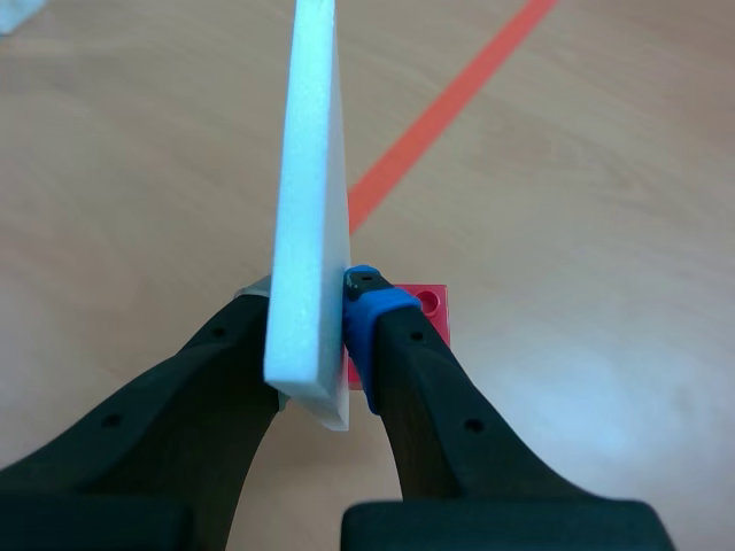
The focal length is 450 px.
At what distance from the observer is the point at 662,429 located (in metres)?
0.209

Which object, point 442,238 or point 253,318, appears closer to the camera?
point 253,318

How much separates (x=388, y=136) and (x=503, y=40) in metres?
0.150

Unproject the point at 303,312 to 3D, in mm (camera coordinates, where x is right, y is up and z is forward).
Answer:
(-12, -7, 75)

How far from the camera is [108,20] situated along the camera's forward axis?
14.36 inches

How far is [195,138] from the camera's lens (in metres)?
0.299

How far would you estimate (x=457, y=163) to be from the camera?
29.4cm

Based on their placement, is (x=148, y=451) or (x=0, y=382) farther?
(x=0, y=382)

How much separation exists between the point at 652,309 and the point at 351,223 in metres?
0.174

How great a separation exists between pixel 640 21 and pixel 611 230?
0.242 meters

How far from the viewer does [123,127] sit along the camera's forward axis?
0.302 meters

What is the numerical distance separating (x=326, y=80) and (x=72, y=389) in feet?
0.673

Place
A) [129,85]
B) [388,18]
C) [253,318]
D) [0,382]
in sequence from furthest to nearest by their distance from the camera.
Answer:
1. [388,18]
2. [129,85]
3. [0,382]
4. [253,318]

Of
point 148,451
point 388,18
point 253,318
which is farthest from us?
point 388,18

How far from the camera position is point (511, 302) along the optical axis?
24.2 cm

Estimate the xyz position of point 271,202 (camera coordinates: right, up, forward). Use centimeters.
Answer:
(-6.3, 4.3, 27.3)

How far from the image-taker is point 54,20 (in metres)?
0.361

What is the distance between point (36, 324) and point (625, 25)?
19.01 inches

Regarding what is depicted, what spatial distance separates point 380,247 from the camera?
259 mm

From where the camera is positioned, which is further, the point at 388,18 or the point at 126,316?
the point at 388,18

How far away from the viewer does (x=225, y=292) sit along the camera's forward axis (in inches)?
9.49

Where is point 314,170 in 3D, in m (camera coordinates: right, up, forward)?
(-0.011, 0.019, 0.082)

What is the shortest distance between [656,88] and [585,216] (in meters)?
0.152
